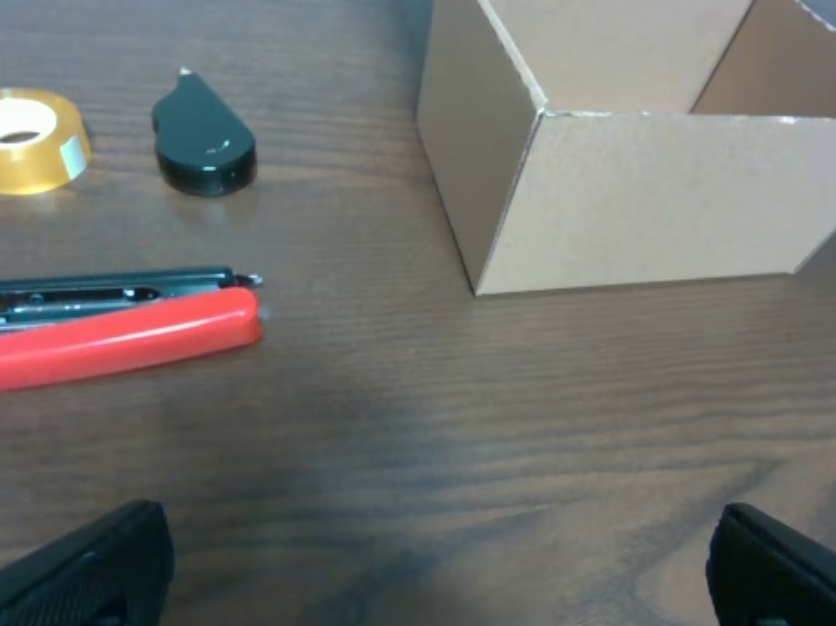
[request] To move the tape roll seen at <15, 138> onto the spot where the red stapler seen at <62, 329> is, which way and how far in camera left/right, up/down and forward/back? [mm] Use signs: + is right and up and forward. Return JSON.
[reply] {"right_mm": 62, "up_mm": -88, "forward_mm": -62}
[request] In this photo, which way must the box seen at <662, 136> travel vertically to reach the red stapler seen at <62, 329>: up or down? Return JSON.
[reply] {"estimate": "down"}
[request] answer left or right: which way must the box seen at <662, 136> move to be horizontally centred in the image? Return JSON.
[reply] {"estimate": "left"}
